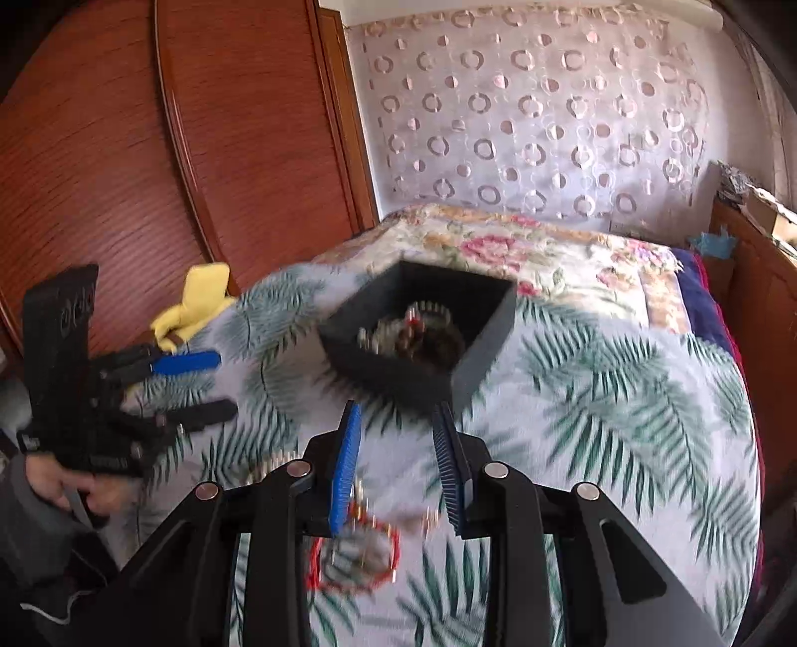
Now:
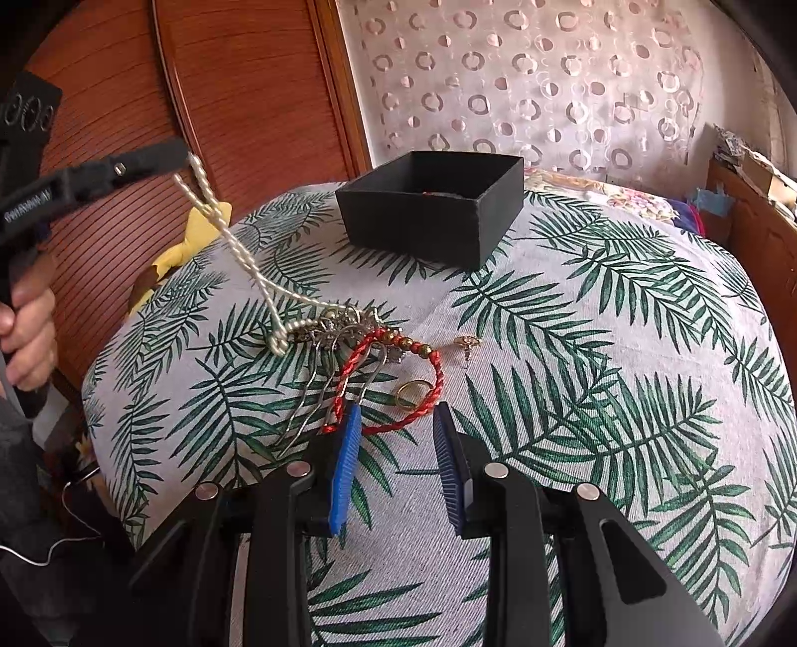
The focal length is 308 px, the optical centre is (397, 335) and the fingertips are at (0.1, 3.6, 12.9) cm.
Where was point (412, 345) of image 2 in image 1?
[376, 521]
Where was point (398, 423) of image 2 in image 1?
[360, 586]
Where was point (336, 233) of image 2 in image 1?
[321, 351]
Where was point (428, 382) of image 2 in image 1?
[388, 556]
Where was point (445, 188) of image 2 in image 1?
[436, 297]
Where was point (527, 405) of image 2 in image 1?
[471, 578]
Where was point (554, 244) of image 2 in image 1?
[537, 386]
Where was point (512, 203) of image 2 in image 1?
[499, 337]
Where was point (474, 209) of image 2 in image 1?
[449, 380]
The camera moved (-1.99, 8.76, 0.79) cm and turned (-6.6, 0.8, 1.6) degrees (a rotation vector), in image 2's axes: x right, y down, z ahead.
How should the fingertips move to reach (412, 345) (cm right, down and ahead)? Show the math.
Match in image 1: (376, 521)
Lens distortion: too large to triangulate
Depth by eye ≈ 15.9 cm
Right of the camera = (x - centre x) × depth / focal length = (412 - 397) × 15.9 / 308 = 0.8 cm
Down from the camera = (y - centre y) × depth / focal length = (345 - 335) × 15.9 / 308 = 0.5 cm
Offset = (right, down, depth) - fingertips = (0.8, 0.5, 15.9) - (0.1, 3.6, 12.9) = (0.7, -3.1, 3.0) cm
Would the fingertips close on that exact spot? no
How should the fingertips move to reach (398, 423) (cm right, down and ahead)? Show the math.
Match in image 1: (360, 586)
Lens distortion: too large to triangulate
Depth by eye ≈ 13.7 cm
Right of the camera = (x - centre x) × depth / focal length = (398 - 397) × 13.7 / 308 = 0.0 cm
Down from the camera = (y - centre y) × depth / focal length = (423 - 335) × 13.7 / 308 = 3.9 cm
Offset = (right, down, depth) - fingertips = (0.0, 3.9, 13.7) - (0.1, 3.6, 12.9) = (-0.1, 0.3, 0.8) cm
Would the fingertips close on that exact spot? maybe
